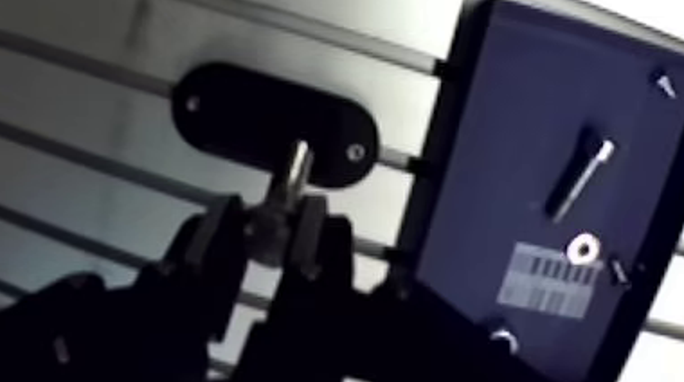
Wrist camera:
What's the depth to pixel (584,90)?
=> Roughly 31.7 cm.
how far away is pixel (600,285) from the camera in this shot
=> Roughly 35.0 cm.
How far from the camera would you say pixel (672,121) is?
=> I'd say 31.8 cm.
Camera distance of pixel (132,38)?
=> 32.9 cm.
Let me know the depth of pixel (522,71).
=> Roughly 31.6 cm.
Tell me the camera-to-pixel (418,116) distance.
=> Its depth is about 33.3 cm.
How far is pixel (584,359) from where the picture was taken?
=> That's 36.5 cm.
